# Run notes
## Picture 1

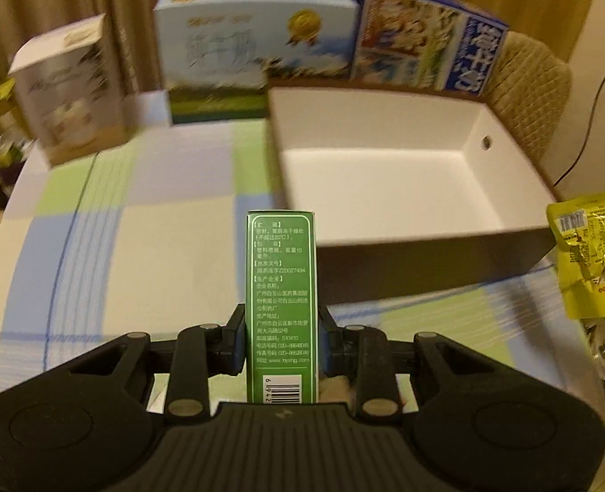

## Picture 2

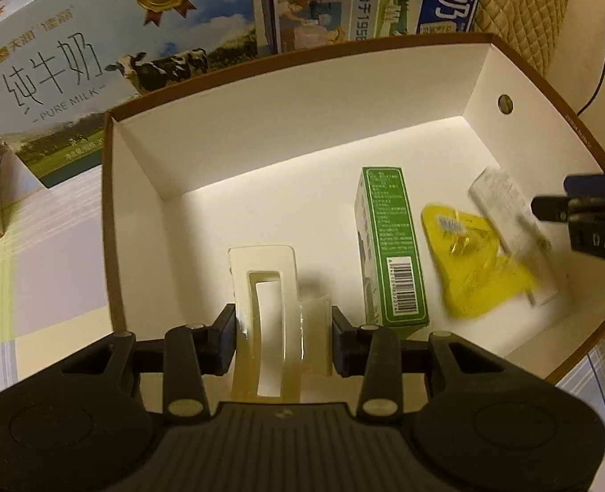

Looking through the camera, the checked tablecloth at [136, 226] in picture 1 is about 35.6 centimeters away.
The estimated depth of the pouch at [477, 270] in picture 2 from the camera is 23.6 centimeters.
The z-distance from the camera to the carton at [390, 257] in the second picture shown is 19.7 centimeters.
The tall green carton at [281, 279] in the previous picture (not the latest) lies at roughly 12.9 centimeters from the camera.
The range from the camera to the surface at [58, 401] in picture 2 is 5.1 centimeters.
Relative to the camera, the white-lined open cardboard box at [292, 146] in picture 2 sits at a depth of 27.9 centimeters.
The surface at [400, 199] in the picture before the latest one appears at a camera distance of 42.8 centimeters.
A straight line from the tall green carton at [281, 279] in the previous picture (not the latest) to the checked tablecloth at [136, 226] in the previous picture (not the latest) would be 29.7 centimeters long.
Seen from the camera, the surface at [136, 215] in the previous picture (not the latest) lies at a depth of 36.5 centimeters.
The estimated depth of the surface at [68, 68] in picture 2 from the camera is 19.4 centimeters.
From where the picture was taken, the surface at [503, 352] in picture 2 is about 21.9 centimeters away.
